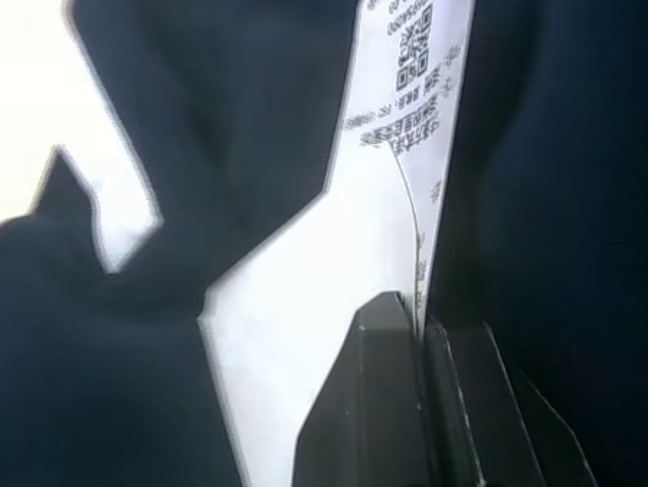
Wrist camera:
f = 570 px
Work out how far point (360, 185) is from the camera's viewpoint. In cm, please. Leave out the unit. 11.4
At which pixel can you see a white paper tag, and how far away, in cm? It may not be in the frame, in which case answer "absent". (411, 111), 10.1 cm
